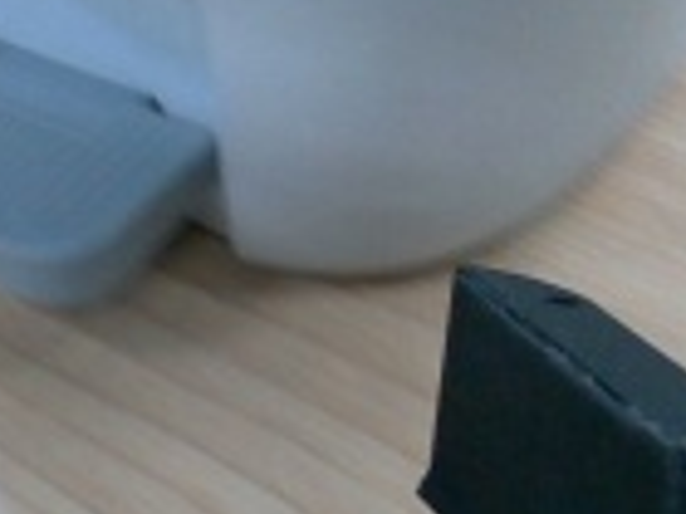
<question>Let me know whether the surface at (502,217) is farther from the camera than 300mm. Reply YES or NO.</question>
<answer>NO.</answer>
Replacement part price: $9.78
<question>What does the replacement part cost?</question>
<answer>The replacement part costs $9.78.</answer>
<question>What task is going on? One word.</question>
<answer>Unclear</answer>
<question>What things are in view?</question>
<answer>A rounded pale object with a flat grey pedal-like part, a black angular piece, and a wood-grain surface.</answer>
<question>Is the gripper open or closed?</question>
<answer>Can't tell from this view</answer>
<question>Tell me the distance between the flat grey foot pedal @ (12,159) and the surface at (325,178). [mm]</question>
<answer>50mm.</answer>
